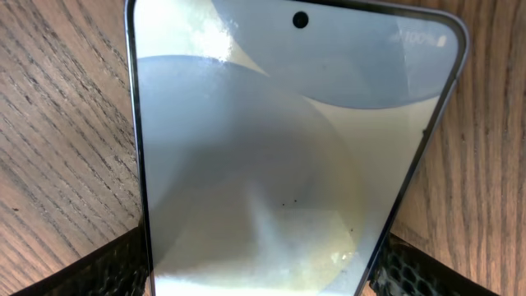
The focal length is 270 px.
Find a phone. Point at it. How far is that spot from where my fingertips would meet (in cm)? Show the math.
Where the fingertips would meet: pixel (261, 242), depth ~ 9.5 cm
Phone: pixel (291, 90), depth ~ 6.4 cm
Forward = object depth - fingertip depth = 6.4 - 9.5 = -3.1 cm
Right of the fingertips ~ 0.8 cm
Down from the fingertips ~ -4.7 cm
Straight-line distance = sqrt(forward**2 + right**2 + down**2) = sqrt((-3.1)**2 + 0.8**2 + (-4.7)**2) = 5.7 cm
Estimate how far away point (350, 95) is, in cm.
6.4
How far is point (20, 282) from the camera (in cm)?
11.0
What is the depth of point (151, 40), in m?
0.060
